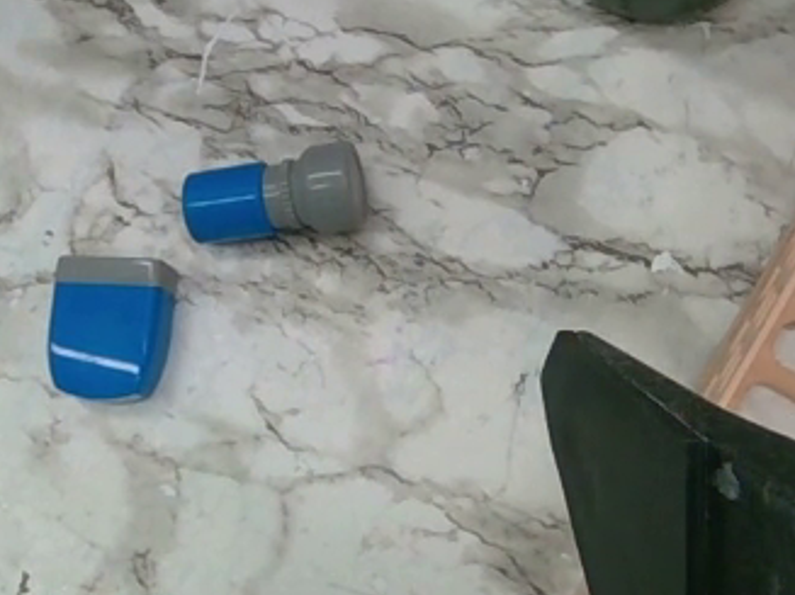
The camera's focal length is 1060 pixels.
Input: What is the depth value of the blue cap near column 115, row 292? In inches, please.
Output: Close to 15.3 inches.
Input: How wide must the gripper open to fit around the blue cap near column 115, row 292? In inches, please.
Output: The blue cap near column 115, row 292: about 1.8 inches.
